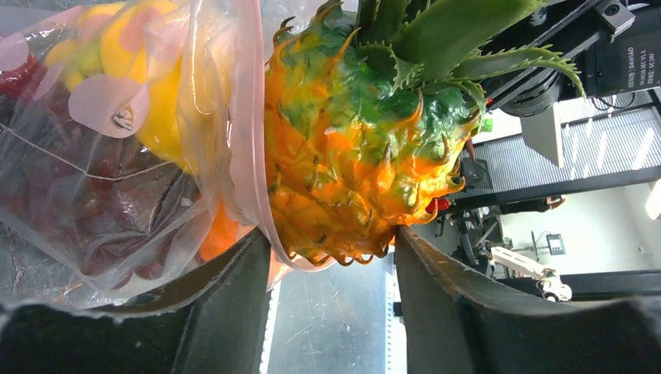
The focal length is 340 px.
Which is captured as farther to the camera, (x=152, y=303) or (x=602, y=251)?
(x=602, y=251)

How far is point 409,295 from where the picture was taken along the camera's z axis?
107 mm

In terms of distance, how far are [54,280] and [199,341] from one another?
0.709ft

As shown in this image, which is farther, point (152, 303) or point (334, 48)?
point (334, 48)

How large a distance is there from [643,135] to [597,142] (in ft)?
1.420

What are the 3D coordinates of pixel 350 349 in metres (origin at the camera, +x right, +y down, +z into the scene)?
(0.022, 0.249, 0.518)

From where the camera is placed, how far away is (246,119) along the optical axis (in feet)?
0.354

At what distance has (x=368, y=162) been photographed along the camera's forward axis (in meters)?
0.108

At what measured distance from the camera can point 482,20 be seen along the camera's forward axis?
0.316 feet

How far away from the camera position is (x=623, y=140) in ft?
13.153

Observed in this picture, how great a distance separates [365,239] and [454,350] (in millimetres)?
55

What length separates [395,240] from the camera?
128 millimetres

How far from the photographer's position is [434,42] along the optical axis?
103 mm

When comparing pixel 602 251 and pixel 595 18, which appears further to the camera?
pixel 602 251

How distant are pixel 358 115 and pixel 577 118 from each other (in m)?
5.248

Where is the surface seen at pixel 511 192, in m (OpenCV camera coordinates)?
(2.000, 0.047, 3.815)

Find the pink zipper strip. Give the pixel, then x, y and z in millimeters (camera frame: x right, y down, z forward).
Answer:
(242, 140), at (-31, -16, 112)

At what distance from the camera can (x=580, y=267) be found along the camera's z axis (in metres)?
4.044
